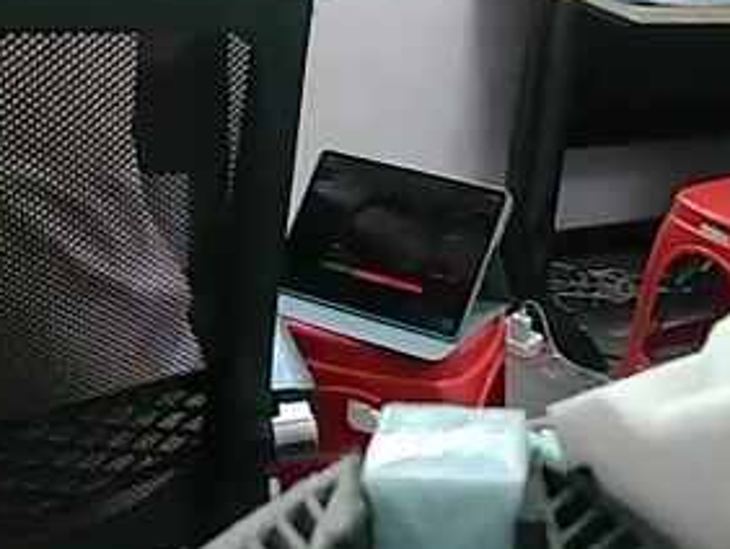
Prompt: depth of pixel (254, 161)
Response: 22.5 in, roughly.

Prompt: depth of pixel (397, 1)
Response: 98.8 in, roughly.

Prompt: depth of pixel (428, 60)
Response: 102.1 in, roughly.

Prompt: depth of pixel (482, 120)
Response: 106.5 in, roughly.

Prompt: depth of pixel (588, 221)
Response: 103.6 in, roughly.

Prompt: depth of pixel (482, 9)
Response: 101.9 in, roughly.

